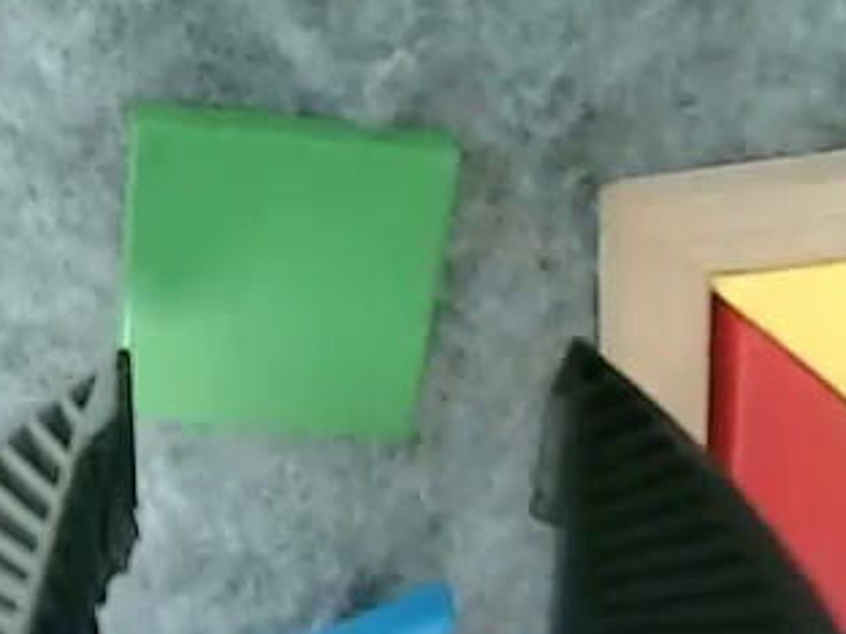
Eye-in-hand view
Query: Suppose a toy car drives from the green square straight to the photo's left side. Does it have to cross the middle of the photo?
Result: no
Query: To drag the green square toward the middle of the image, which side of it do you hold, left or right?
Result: right
